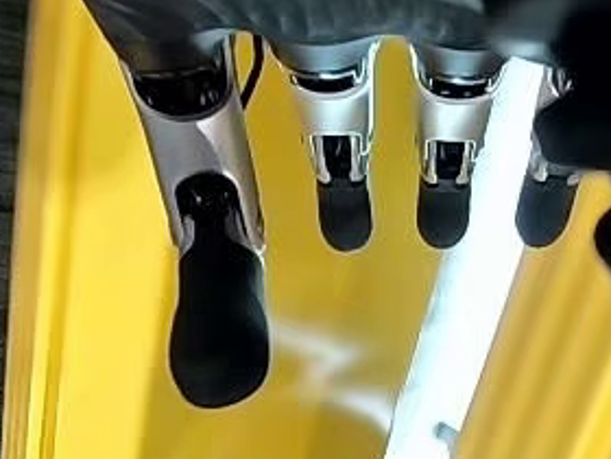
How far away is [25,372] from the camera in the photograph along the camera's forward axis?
0.484m

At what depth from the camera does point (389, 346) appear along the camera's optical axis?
73.9 centimetres

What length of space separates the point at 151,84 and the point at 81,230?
0.376 metres

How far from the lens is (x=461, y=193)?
17.9 cm

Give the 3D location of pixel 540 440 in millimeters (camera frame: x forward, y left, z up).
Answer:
(183, -67, -59)

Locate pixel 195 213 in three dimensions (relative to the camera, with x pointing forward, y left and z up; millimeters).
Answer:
(119, 18, 2)

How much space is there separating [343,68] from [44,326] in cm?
38.5

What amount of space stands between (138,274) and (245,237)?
1.312ft

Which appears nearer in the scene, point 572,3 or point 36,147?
point 572,3

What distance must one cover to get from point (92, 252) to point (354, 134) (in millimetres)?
346

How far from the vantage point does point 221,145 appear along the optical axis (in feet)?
0.388

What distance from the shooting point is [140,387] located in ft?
1.747

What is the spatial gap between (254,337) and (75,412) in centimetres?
44.1

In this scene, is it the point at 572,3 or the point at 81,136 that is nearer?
the point at 572,3

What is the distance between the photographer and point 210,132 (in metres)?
0.117

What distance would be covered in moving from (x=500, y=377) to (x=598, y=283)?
39 millimetres

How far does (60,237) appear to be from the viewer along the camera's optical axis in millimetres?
460

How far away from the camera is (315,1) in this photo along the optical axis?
0.283ft

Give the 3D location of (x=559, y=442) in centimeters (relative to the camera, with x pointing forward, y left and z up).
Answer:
(17.9, -7.1, -5.9)

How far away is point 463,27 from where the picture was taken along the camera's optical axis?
9.1 cm
